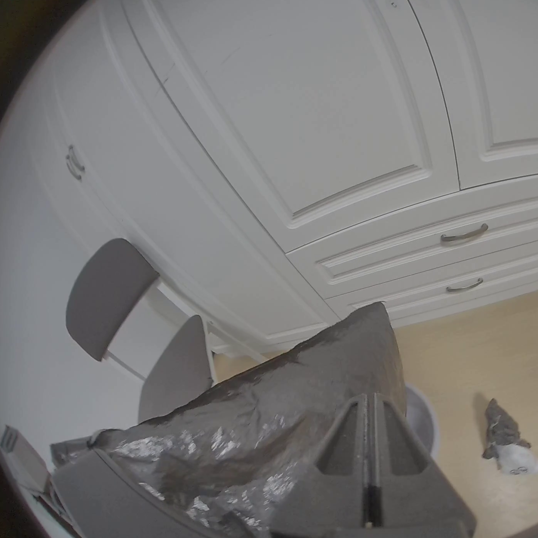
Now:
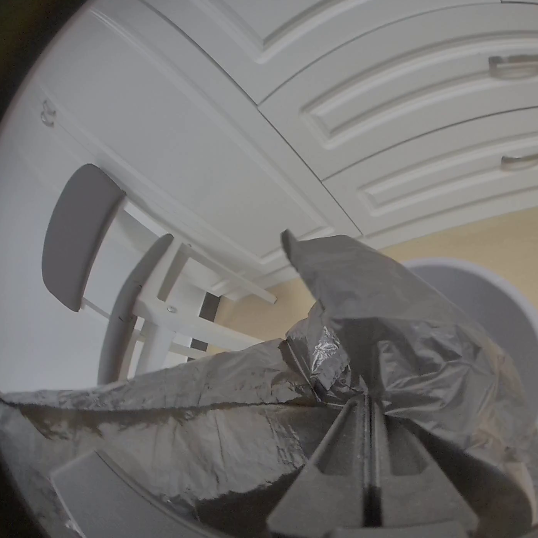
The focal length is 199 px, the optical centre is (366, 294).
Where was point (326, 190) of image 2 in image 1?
[326, 304]
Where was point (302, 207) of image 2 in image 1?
[307, 311]
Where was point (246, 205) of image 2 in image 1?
[264, 304]
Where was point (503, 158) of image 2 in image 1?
[447, 289]
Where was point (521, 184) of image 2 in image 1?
[462, 299]
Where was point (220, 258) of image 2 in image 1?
[231, 330]
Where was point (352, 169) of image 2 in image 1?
[345, 295]
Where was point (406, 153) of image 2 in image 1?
[382, 288]
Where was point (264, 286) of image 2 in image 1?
[262, 352]
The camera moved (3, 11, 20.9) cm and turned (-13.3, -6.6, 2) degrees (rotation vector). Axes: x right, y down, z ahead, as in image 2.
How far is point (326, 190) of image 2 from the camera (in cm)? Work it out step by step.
Match in image 1: (326, 304)
Lens distortion: too large to triangulate
Depth by eye ≈ 38.0 cm
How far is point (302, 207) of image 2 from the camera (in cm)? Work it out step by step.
Match in image 1: (307, 311)
Lens distortion: too large to triangulate
Depth by eye ≈ 42.0 cm
